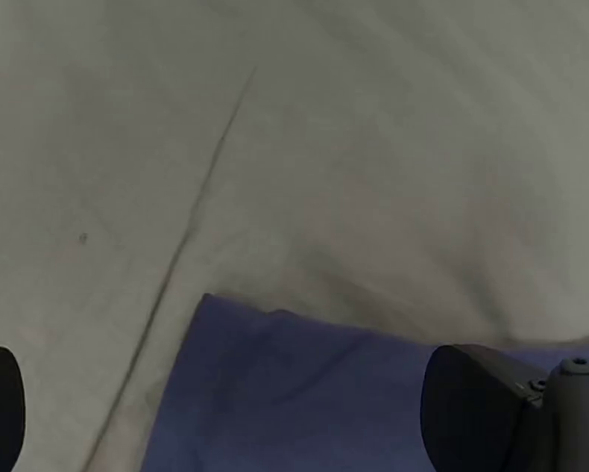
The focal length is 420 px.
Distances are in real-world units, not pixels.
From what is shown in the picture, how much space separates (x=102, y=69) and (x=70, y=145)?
48 mm

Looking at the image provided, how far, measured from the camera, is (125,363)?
0.141 meters

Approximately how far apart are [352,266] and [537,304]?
9.9 centimetres

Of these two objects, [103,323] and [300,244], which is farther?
[300,244]

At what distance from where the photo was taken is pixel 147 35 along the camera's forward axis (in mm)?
199

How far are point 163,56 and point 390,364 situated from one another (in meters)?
0.180

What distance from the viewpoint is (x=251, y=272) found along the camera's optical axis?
16.5cm

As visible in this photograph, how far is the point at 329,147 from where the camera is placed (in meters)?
0.196

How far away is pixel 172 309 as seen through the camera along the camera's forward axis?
0.500 ft

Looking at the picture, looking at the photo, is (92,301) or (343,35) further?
(343,35)

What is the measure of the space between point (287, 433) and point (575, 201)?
0.667ft

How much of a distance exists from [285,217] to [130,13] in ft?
0.487

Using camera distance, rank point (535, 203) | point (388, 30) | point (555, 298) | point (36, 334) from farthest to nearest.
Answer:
point (388, 30)
point (535, 203)
point (555, 298)
point (36, 334)

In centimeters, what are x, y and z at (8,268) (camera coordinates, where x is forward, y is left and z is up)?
(14.1, 11.0, -1.7)

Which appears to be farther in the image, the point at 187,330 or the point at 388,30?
the point at 388,30

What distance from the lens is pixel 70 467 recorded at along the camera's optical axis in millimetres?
122

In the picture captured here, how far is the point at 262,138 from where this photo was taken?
0.622 ft

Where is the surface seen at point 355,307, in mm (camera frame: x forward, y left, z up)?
(169, -24, -29)

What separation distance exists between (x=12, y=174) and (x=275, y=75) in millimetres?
138

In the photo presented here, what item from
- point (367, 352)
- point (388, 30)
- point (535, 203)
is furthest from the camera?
point (388, 30)

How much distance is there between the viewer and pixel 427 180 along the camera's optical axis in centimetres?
20.1

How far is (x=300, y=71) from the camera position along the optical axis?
211 millimetres

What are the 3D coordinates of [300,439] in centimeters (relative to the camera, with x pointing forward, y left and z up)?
(14.5, -0.4, -7.4)
